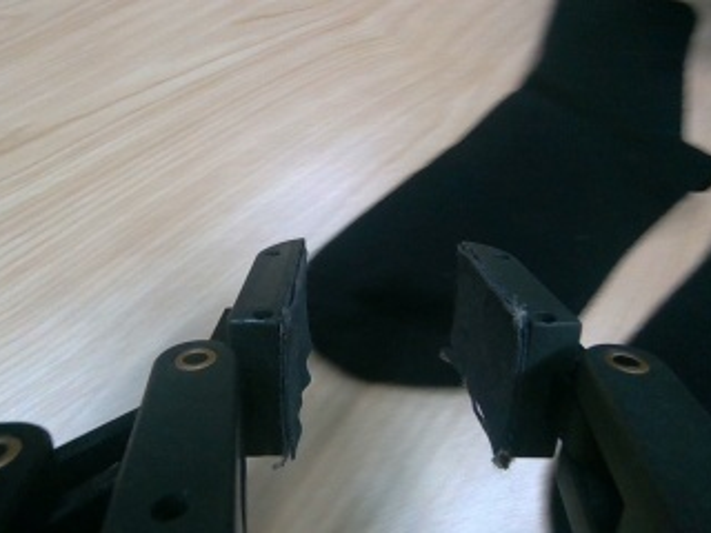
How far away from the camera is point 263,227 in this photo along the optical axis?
166mm

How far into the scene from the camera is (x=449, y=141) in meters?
0.200

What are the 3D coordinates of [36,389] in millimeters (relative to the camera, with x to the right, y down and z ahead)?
(-88, 34, 128)

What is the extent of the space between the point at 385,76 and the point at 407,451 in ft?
0.511

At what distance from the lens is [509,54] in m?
0.236

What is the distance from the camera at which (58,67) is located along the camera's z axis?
18.5 cm

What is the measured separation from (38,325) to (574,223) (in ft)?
0.618

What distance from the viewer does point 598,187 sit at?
0.201 metres

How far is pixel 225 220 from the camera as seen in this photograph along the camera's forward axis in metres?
0.164

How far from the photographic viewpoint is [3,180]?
6.18 inches

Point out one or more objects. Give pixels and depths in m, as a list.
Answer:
- flat black fabric sock (534,209): 0.189 m

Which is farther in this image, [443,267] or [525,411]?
[443,267]

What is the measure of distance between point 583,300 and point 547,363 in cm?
11.0

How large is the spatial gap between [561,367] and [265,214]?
117mm

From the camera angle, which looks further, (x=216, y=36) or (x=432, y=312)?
(x=216, y=36)

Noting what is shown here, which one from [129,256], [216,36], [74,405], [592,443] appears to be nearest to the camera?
[592,443]

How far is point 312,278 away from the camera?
159 mm

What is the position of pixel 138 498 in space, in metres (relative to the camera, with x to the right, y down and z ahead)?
(-0.022, 0.024, 0.049)
